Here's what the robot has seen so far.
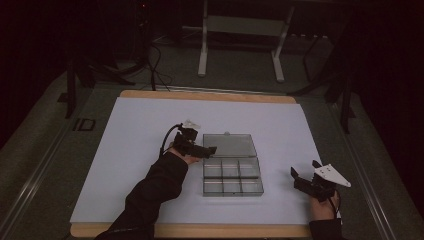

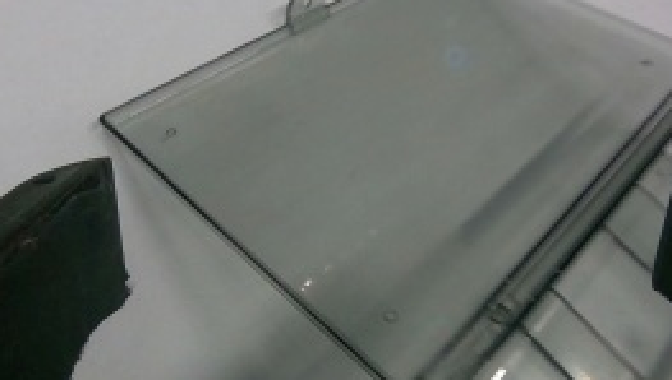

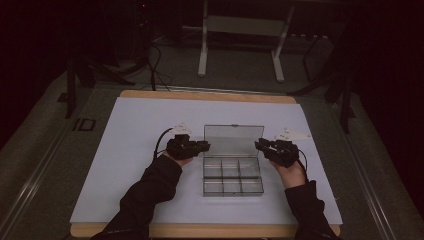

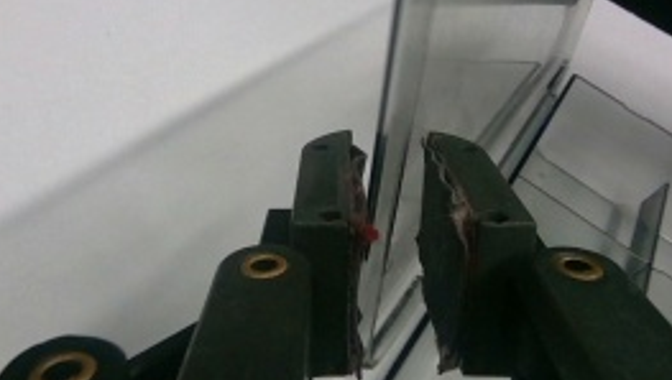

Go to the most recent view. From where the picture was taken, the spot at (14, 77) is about twenty centimetres away.
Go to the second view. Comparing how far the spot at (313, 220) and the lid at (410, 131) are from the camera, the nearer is the spot at (313, 220).
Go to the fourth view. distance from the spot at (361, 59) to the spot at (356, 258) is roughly twenty-one centimetres
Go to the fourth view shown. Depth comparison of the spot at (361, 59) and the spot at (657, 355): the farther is the spot at (361, 59).
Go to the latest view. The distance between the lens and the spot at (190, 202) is nineteen centimetres.
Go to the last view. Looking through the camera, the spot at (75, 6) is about twenty-four centimetres away.
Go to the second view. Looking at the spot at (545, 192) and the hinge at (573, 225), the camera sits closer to the hinge at (573, 225).
